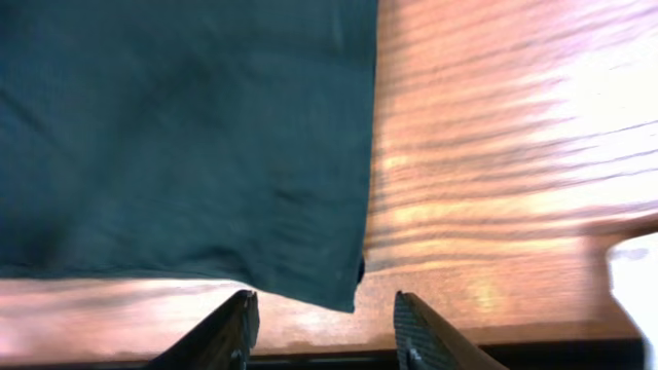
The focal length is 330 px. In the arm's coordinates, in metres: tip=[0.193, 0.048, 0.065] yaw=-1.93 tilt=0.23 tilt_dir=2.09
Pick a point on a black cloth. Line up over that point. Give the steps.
Black cloth: at (186, 104)
Where the gripper would land: (351, 163)
Offset right in the picture ≈ -0.078 m
Offset up in the picture ≈ 0.024 m
Picture right, in the arm's axes = (cos(yaw), sin(yaw)) = (cos(-1.93), sin(-1.93)) = (-0.352, -0.936)
Picture up, in the arm's axes = (-sin(yaw), cos(yaw)) = (0.936, -0.352)
Move = offset right × picture right + offset up × picture up = -0.078 × (-0.352, -0.936) + 0.024 × (0.936, -0.352) = (0.050, 0.065) m
Goal = tip + move = (0.193, 0.048) + (0.050, 0.065) = (0.243, 0.113) m
Length of the move = √(0.050² + 0.065²) = 0.082 m
Lined up before moving (within 0.02 m)? 0.082 ≥ 0.02, so no
